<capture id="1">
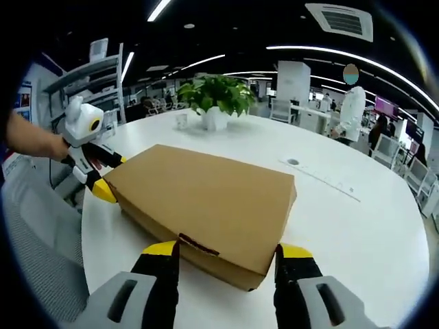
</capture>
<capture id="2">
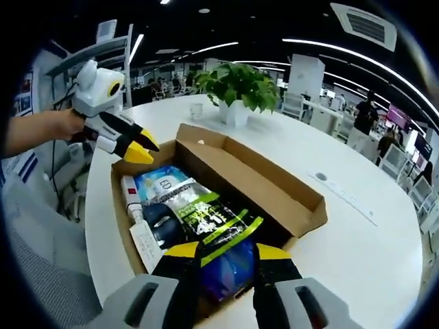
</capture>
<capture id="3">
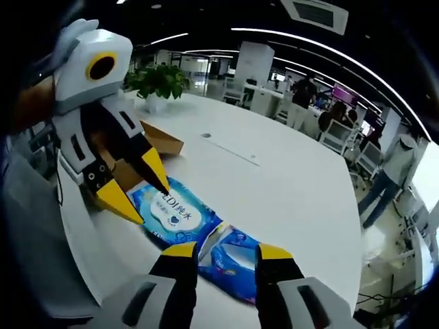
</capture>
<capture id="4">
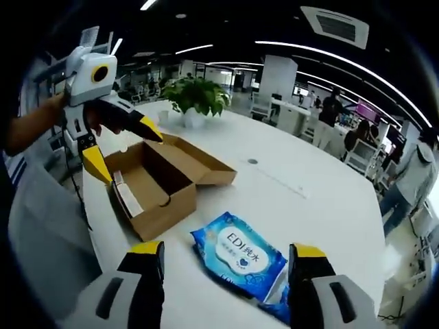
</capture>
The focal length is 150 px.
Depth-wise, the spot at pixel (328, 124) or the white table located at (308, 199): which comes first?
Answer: The white table located at (308, 199).
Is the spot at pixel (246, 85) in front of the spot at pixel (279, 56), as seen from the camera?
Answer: No.
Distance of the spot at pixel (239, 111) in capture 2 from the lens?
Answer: 0.595 meters.
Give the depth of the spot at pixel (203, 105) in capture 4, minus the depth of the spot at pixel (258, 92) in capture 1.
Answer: -4.564 meters.
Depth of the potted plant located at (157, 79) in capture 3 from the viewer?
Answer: 0.573 meters.
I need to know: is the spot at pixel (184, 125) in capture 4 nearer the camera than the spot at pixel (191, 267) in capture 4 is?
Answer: No.
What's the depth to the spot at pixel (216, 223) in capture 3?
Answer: 0.251 meters.
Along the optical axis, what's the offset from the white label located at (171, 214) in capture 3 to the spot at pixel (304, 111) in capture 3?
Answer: 1.950 meters.
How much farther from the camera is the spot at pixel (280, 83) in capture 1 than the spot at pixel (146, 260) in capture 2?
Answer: 4.164 meters.
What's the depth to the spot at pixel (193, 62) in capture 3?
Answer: 4.575 meters.
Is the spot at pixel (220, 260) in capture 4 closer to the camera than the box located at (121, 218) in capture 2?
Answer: No.
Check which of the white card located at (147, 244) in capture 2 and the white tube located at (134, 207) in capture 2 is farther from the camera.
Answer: The white tube.
